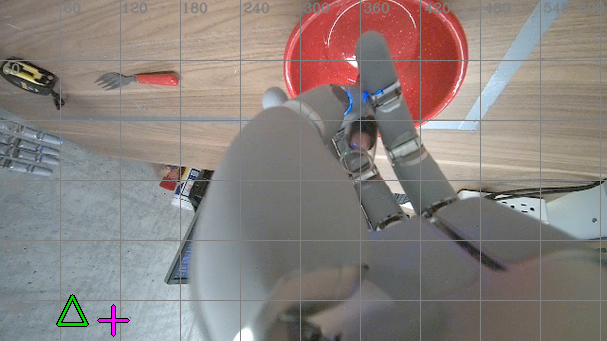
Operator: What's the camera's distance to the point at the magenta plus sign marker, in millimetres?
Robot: 1023 millimetres
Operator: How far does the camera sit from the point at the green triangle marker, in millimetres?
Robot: 872 millimetres
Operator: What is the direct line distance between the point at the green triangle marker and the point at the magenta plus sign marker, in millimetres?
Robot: 204 millimetres
